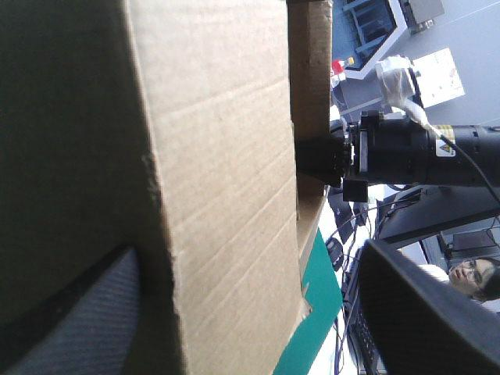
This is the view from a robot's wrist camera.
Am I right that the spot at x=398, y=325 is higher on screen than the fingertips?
no

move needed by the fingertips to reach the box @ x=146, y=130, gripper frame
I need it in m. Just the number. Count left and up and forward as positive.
[+0.029, +0.044, +0.001]

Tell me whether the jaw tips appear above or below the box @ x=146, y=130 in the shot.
below

